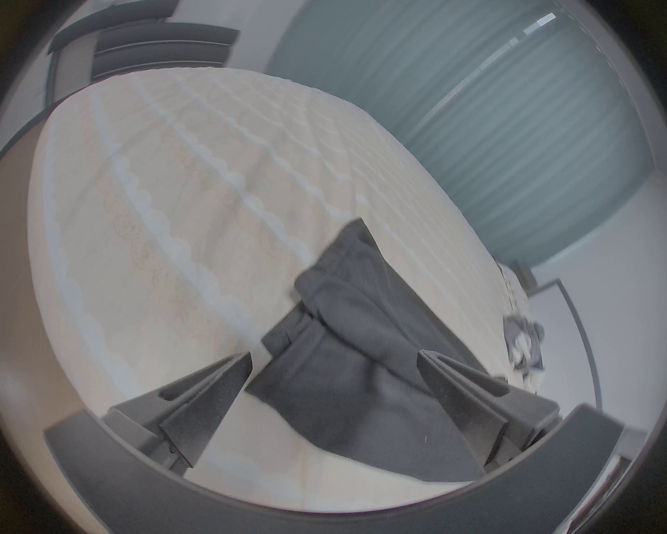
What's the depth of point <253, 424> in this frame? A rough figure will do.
3 inches
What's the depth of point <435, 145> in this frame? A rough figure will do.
44 inches
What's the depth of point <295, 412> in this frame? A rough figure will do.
3 inches
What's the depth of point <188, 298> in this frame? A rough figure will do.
3 inches
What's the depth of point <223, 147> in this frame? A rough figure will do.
6 inches
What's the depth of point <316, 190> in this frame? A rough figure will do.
8 inches
